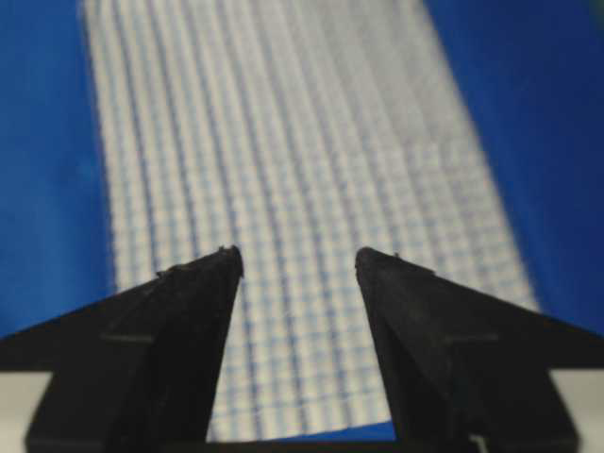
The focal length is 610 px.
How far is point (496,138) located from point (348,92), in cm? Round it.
12 cm

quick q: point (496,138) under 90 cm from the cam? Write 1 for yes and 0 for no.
1

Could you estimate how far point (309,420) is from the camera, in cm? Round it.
36 cm

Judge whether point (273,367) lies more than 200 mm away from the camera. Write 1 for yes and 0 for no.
1

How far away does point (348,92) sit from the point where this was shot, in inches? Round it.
19 in

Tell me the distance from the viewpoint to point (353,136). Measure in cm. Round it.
46 cm

